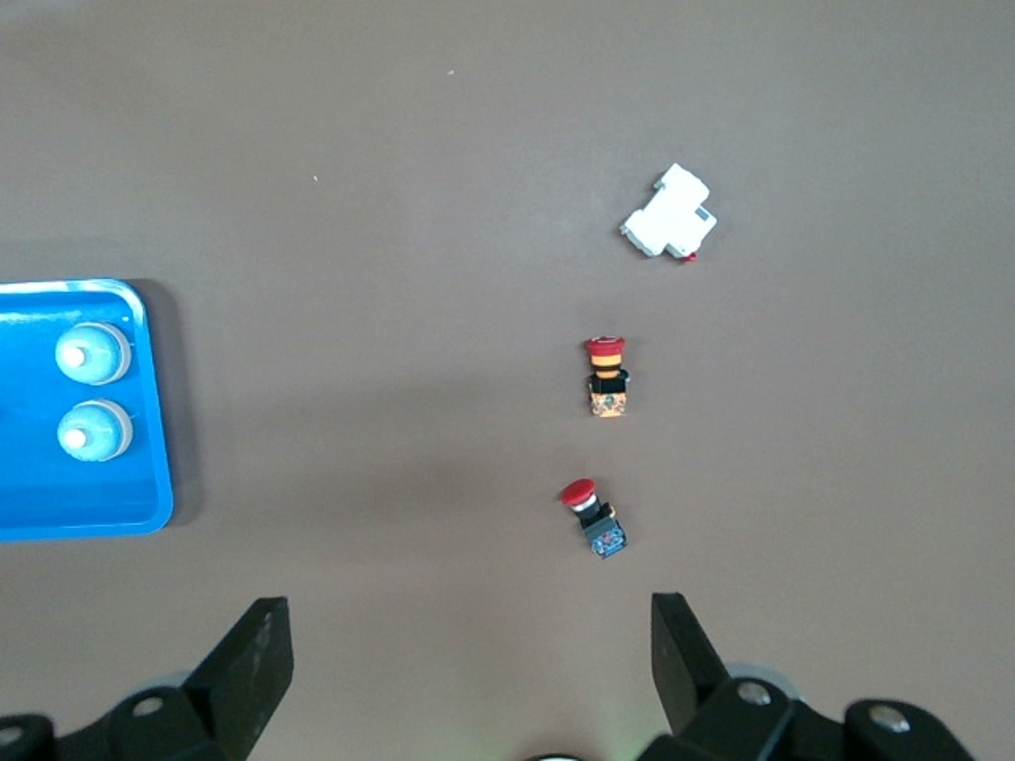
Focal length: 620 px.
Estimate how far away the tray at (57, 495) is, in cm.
64.2
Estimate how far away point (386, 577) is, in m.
0.672
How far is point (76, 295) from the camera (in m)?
0.606
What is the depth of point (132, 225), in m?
0.615
